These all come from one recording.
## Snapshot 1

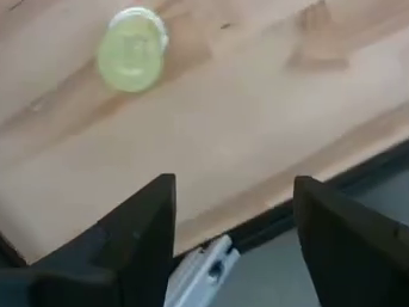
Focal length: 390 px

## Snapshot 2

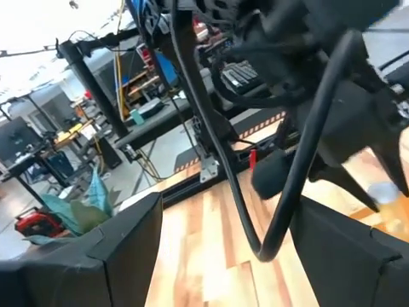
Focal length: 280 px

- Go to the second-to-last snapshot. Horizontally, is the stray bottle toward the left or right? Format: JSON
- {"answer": "left"}
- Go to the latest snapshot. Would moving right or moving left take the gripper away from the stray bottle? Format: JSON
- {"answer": "left"}
